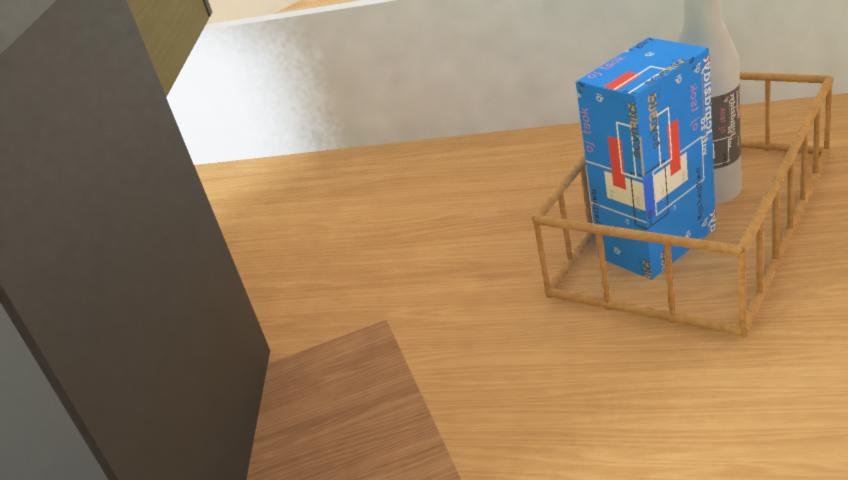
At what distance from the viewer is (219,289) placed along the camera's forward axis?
70.0 centimetres

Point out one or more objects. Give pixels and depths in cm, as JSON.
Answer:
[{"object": "box", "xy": [649, 149], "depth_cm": 70.7}]

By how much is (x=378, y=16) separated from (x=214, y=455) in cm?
57.7

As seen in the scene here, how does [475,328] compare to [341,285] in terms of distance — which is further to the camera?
[341,285]

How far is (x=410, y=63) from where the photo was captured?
1.039 meters

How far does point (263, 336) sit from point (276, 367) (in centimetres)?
3.2

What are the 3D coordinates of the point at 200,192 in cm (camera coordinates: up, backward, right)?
(3.8, -70.0, -17.9)

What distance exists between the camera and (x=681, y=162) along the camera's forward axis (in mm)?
742

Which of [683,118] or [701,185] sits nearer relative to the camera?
[683,118]

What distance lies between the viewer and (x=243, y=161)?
115.7 cm

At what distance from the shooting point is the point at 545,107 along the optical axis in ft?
3.417

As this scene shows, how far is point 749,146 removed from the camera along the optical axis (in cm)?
91.0

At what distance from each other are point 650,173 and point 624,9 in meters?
0.312

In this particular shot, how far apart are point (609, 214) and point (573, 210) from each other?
0.121 m

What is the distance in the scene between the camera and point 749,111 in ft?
3.214

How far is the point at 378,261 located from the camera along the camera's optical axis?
0.890 metres

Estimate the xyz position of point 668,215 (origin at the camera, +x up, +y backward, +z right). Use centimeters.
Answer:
(2.1, -75.5, 21.2)
